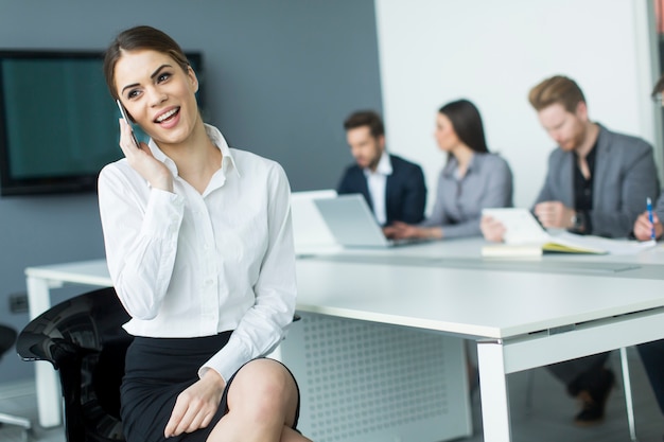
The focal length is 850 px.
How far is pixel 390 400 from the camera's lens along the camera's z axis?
9.88 feet

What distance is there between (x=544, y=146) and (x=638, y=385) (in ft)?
8.15

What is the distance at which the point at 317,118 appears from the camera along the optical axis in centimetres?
602

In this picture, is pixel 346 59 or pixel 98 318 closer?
pixel 98 318

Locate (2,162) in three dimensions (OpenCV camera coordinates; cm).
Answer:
(-185, -33, 479)

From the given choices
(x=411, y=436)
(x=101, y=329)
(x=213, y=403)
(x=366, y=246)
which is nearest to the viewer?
(x=213, y=403)

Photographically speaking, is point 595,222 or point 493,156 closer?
point 595,222

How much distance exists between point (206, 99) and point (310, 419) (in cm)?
322

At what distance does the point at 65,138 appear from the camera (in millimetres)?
4961

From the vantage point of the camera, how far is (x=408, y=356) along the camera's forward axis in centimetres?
312

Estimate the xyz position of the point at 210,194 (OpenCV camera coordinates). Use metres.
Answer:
(-0.28, -0.06, 1.97)

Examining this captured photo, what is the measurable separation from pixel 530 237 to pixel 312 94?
3.04 metres

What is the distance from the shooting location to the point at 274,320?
196 centimetres

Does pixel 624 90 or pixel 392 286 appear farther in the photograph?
pixel 624 90

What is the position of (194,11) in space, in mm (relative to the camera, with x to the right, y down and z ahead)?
(-888, -1358, 5504)

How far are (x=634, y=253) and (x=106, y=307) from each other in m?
1.65

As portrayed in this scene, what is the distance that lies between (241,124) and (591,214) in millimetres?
2875

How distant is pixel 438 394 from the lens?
3.20 metres

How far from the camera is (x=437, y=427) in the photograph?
319 centimetres

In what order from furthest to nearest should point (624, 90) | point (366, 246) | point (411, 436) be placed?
point (624, 90) → point (366, 246) → point (411, 436)

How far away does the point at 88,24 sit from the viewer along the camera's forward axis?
5117mm

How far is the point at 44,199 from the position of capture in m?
4.96

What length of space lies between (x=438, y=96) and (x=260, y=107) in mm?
1233
